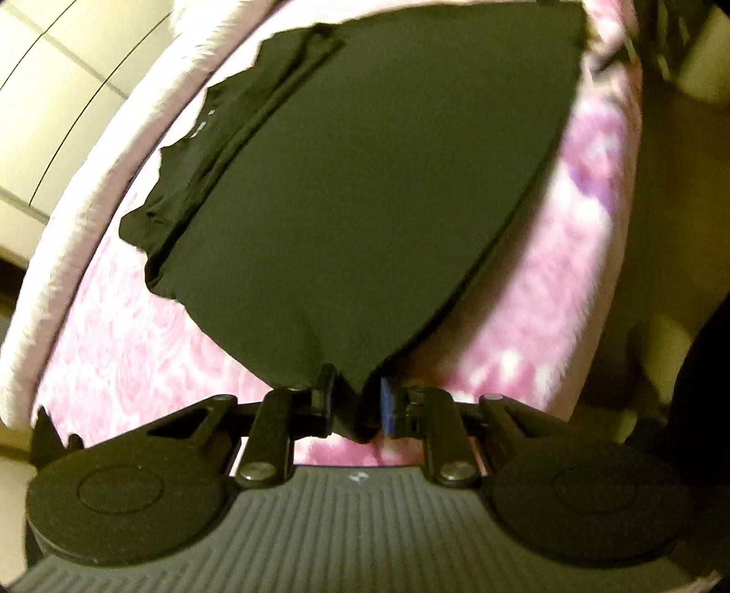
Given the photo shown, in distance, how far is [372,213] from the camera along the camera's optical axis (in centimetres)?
21.9

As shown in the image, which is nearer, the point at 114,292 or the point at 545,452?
the point at 545,452

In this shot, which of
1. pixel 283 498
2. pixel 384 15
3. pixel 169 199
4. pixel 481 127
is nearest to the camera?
pixel 283 498

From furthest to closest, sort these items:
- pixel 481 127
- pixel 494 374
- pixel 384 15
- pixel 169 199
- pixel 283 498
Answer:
1. pixel 169 199
2. pixel 384 15
3. pixel 481 127
4. pixel 494 374
5. pixel 283 498

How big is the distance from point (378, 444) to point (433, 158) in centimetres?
18.4

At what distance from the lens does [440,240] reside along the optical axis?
18.9 cm

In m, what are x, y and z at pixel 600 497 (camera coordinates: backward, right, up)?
(-0.045, 0.046, -0.037)

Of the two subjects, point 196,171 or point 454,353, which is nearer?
point 454,353

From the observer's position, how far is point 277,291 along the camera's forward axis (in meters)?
0.23

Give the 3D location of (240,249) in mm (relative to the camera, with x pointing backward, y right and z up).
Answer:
(-278, -105, 47)

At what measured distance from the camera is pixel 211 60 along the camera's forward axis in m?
0.61

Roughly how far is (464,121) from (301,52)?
328mm

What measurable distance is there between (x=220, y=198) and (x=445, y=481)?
0.36m

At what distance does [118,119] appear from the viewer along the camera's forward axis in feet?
2.14

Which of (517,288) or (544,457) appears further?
(517,288)

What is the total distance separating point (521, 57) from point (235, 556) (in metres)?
0.33

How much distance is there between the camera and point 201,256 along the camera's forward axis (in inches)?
12.47

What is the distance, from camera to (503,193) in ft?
0.60

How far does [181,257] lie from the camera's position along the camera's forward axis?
34.4 centimetres

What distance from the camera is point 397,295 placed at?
7.32 inches

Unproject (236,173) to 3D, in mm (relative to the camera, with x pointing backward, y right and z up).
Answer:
(-340, -139, 145)

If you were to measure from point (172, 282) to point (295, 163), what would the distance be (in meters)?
0.19

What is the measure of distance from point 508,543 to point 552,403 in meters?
0.13
